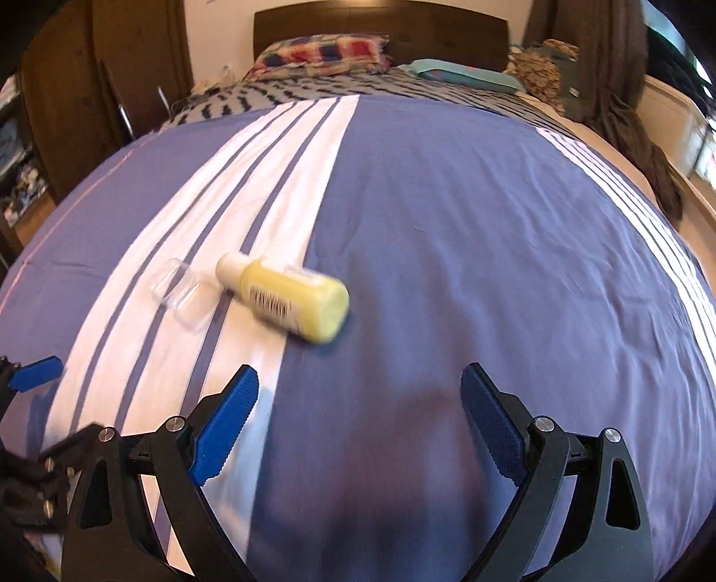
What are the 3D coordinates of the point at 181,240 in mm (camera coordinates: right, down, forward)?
(-158, -49, 208)

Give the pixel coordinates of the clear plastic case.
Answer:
[181, 291]

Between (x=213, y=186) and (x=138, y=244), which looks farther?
(x=213, y=186)

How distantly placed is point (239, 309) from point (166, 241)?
133 millimetres

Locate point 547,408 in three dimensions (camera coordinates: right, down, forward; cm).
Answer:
(9.6, 5.7, 10.7)

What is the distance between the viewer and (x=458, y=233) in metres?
0.20

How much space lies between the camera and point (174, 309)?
0.16 meters

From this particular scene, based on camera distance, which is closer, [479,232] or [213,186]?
[479,232]

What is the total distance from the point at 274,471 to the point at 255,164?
12.61 inches

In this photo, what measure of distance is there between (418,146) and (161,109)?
1681 millimetres

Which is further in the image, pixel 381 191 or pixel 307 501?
pixel 381 191

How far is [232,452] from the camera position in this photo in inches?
4.05

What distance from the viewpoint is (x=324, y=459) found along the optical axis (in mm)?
102

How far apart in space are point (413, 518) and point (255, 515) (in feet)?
0.22

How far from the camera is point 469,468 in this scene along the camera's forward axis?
0.308 ft

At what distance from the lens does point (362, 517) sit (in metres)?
0.09

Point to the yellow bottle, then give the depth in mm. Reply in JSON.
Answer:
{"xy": [291, 305], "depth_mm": 128}

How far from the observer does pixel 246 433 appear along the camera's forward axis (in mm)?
109

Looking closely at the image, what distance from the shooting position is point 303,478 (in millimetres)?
96
